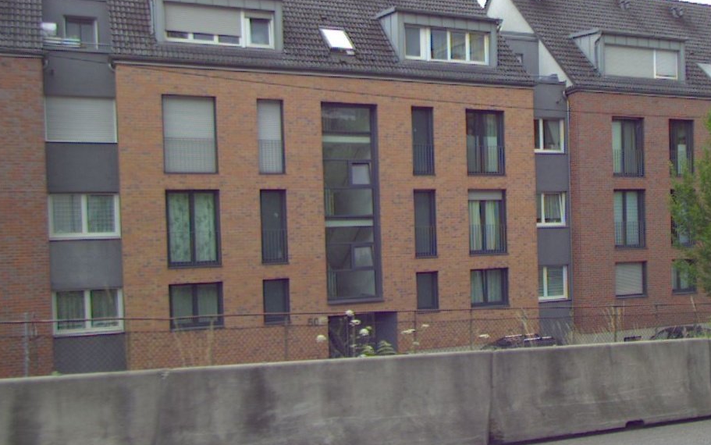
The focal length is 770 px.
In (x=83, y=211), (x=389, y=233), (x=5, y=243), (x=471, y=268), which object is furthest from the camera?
(x=471, y=268)

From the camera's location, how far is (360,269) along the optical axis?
92.2 ft

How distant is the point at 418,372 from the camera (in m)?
6.67

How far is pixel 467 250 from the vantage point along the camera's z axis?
89.5 feet

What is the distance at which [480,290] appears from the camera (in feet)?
91.3

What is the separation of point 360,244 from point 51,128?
10.8 m

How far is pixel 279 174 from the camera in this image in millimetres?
24872

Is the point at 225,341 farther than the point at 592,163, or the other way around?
the point at 592,163

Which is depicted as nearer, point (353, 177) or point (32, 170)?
point (32, 170)

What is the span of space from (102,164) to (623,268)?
1968cm

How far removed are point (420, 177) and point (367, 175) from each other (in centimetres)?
184

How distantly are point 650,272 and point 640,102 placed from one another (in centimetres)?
656

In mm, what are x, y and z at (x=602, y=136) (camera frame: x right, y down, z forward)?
(9638, -3228, 29442)

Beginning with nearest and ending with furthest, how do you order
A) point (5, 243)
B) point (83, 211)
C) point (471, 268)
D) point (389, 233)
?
point (5, 243) < point (83, 211) < point (389, 233) < point (471, 268)

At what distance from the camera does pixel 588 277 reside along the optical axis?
29.1 metres

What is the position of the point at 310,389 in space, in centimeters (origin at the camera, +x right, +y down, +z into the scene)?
(-36, 130, 622)

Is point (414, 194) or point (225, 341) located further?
point (414, 194)

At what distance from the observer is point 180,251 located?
24119 mm

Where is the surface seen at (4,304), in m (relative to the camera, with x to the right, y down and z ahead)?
(-9.75, 2.23, 22.13)

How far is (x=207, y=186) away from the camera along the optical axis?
24.6 meters

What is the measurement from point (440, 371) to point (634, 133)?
1035 inches

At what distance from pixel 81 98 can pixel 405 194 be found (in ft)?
34.6

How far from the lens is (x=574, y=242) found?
29026 millimetres
